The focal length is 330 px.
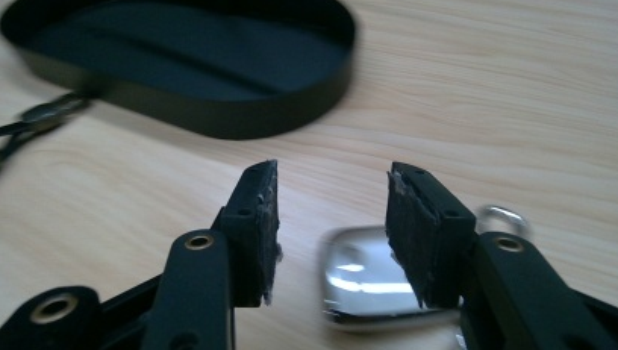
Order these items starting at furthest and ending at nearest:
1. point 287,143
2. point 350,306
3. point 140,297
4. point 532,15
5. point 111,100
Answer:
point 532,15 > point 111,100 > point 287,143 > point 350,306 > point 140,297

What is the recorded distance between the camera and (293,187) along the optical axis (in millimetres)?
179

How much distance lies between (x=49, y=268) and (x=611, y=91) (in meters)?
0.348

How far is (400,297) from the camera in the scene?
0.420ft

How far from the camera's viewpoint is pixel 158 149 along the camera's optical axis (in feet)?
0.658

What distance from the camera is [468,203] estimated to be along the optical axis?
0.168m

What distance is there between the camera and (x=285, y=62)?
0.255m

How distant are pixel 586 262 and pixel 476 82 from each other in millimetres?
136

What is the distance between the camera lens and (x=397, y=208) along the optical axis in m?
0.094

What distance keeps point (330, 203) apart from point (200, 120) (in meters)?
0.092

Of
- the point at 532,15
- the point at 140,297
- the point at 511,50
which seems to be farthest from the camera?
the point at 532,15

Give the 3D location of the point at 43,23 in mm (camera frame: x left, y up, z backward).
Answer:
(239, 136, -294)

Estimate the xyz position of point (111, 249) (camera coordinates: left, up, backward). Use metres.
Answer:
(0.096, -0.036, -0.158)

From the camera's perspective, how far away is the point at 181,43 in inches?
10.85

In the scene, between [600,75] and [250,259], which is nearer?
[250,259]

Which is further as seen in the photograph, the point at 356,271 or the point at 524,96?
the point at 524,96

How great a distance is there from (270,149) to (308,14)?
0.147 metres

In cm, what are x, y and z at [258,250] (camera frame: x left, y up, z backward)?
(1.1, -1.7, -7.4)

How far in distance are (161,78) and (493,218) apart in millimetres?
239

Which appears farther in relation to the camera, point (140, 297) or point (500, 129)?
point (500, 129)

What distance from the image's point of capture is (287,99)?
0.602ft

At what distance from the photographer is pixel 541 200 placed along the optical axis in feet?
0.551

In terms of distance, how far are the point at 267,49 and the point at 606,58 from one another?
258 millimetres
